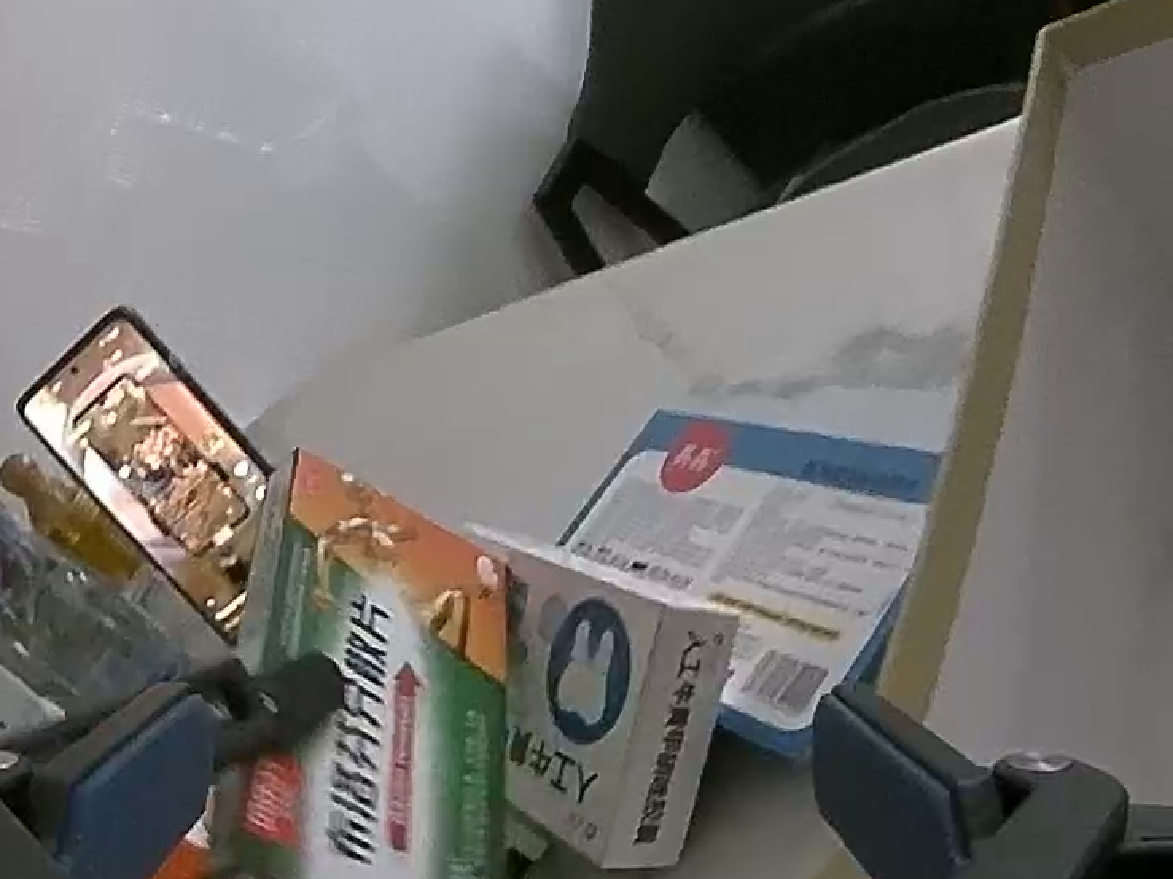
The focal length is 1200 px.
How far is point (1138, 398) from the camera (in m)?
0.281
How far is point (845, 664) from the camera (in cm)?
31.7
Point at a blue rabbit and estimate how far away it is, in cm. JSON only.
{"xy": [629, 723], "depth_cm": 32.5}
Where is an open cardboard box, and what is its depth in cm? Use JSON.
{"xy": [1106, 309], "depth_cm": 27.5}
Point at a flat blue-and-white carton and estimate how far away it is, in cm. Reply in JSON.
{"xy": [756, 516], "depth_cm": 39.3}
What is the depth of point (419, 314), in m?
1.068
